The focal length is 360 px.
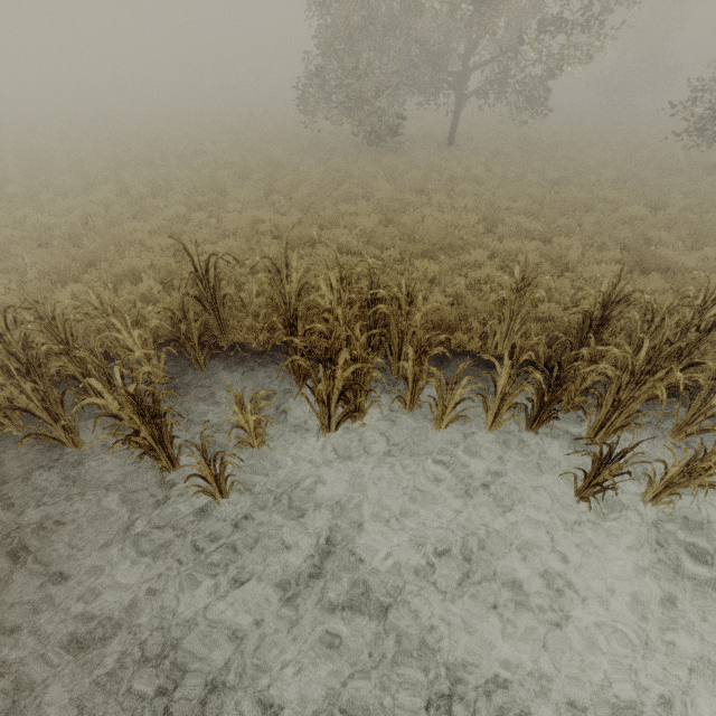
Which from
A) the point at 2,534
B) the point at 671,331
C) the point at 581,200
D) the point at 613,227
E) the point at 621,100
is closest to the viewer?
the point at 2,534

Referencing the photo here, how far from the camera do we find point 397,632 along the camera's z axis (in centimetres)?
339

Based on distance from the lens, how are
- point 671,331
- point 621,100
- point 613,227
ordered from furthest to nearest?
point 621,100, point 613,227, point 671,331

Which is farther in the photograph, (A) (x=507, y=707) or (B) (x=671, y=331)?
(B) (x=671, y=331)

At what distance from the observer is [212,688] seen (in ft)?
10.0

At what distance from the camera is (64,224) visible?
9898mm

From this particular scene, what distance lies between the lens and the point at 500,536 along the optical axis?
161 inches

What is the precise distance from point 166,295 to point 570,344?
7.65 m

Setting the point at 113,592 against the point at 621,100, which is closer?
the point at 113,592

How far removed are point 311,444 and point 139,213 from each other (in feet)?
31.8

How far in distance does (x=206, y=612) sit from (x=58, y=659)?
48.4 inches

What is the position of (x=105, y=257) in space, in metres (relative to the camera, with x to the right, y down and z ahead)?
(-6.07, -2.41, 8.61)

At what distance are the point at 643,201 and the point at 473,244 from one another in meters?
7.91

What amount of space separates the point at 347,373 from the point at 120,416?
2.71 meters

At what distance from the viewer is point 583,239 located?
9.67 meters

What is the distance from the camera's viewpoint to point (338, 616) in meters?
3.47

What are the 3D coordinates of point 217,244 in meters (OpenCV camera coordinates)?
(-3.63, -2.94, 9.27)

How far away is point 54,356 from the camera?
16.2 ft

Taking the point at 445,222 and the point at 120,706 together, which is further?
the point at 445,222

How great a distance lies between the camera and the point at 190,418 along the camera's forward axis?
523 cm

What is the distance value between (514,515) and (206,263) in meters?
5.44

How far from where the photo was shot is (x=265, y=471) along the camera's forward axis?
462 cm
